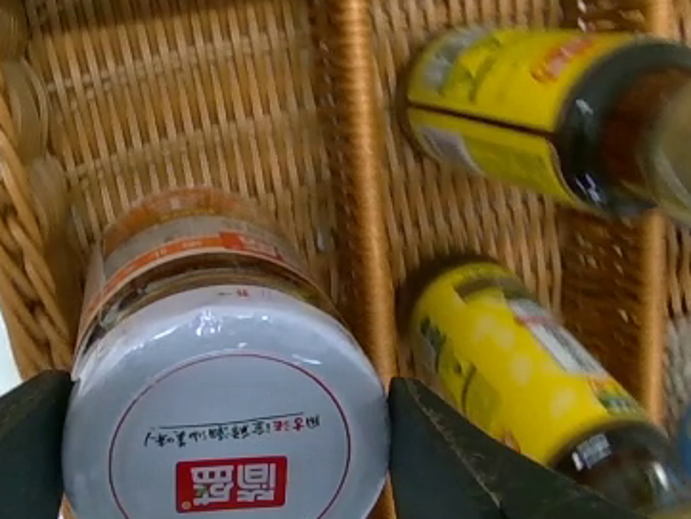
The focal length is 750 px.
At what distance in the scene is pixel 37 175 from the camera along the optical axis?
20.0 centimetres

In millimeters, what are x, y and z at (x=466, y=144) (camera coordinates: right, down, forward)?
(32, -31, 209)

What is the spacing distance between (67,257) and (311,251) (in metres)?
0.084

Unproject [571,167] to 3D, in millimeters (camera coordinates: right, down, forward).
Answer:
(47, -19, 165)

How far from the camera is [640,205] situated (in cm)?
15.7

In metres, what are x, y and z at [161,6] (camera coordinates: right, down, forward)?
(-0.057, -0.078, 0.231)

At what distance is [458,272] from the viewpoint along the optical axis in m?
0.258

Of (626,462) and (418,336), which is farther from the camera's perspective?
(418,336)

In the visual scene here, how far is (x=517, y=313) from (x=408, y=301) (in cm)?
4.8

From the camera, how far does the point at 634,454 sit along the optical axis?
0.181 metres

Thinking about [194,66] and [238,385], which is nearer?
[238,385]

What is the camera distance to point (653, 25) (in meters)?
0.219

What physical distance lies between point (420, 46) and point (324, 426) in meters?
0.160

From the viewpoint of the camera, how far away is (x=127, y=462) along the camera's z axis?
12.3 centimetres

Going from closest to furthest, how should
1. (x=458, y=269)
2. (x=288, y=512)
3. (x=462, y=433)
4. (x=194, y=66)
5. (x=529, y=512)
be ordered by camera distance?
(x=529, y=512), (x=462, y=433), (x=288, y=512), (x=194, y=66), (x=458, y=269)

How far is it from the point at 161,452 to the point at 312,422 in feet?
0.087

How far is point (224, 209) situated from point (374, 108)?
0.049 m

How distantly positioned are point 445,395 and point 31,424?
155mm

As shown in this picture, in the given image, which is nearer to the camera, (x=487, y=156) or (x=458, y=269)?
(x=487, y=156)

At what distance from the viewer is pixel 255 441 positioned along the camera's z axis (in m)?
0.128

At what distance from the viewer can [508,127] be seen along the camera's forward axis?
18.4 centimetres

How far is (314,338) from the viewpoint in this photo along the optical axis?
127 mm

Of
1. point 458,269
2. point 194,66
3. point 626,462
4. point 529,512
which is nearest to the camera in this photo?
point 529,512
